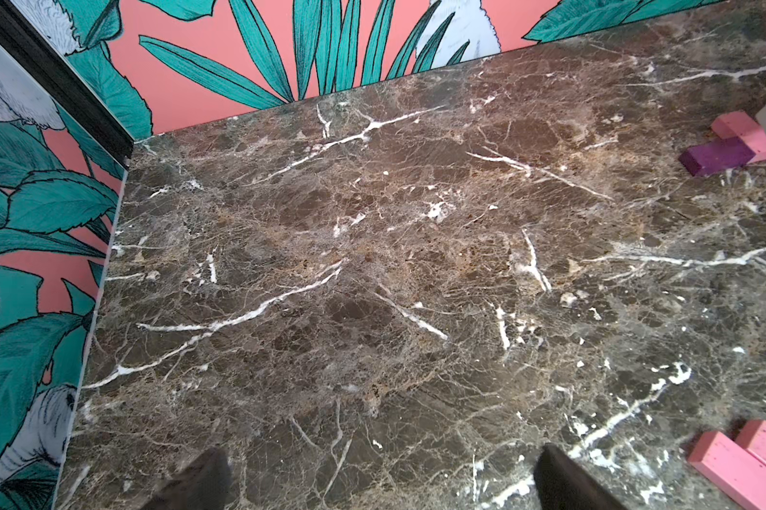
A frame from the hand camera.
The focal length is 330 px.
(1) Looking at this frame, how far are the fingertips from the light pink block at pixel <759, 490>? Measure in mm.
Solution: Close to 307 millimetres.
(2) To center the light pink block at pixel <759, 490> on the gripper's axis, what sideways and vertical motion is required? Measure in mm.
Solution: Move 264 millimetres to the right and 137 millimetres down.
